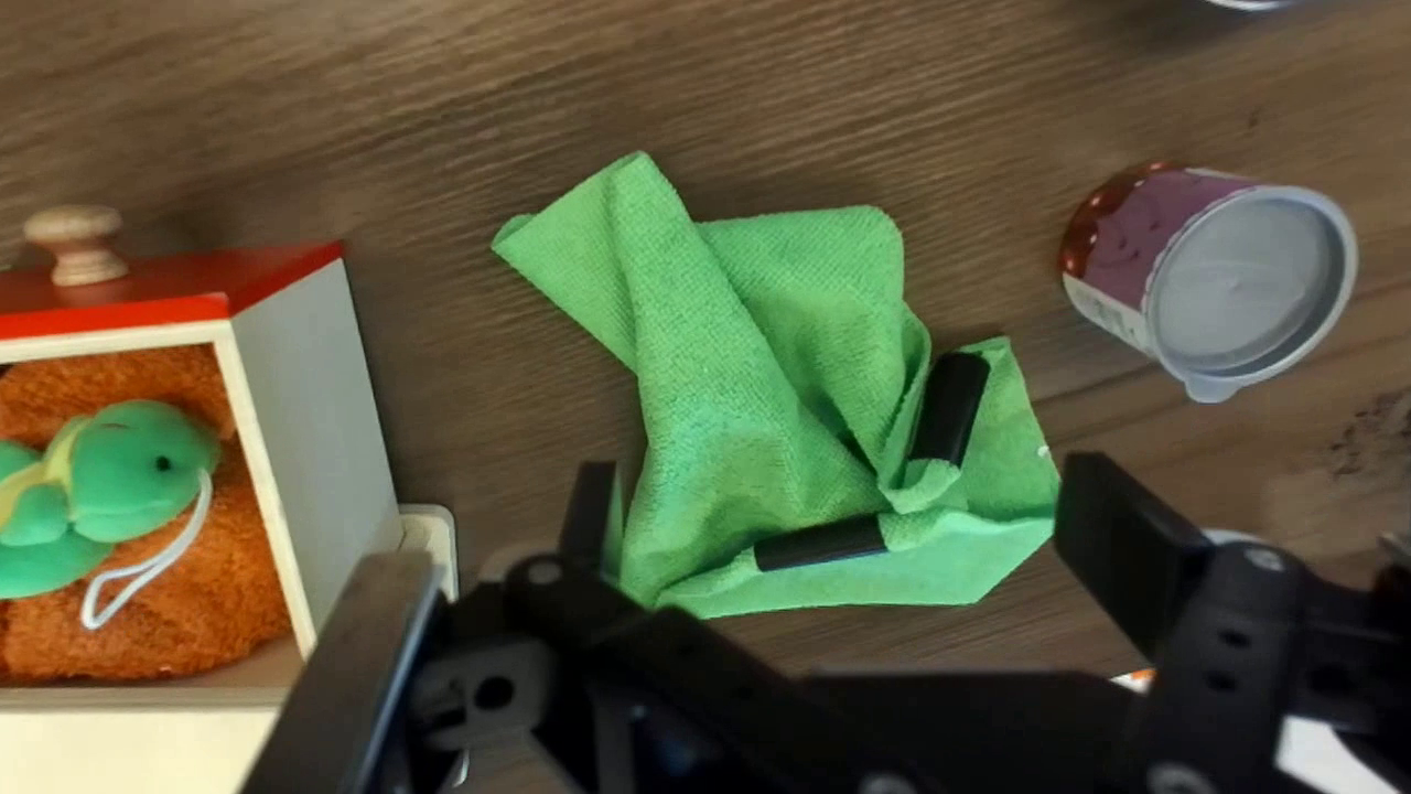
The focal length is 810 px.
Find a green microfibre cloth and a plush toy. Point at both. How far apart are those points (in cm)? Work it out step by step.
Green microfibre cloth: pixel (752, 315), depth ≈ 29.7 cm
Plush toy: pixel (95, 492), depth ≈ 20.1 cm
Gap in the image plane ≈ 17.7 cm
Depth gap = 29.7 − 20.1 = 9.6 cm
Straight-line distance = √(gap in the image plane² + depth gap²) = √(17.7² + 9.6²) = 20.1 cm
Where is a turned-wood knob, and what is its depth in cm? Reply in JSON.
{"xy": [71, 229], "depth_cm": 23.0}
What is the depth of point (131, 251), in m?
0.286
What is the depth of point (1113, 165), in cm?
29.7
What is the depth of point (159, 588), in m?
0.246
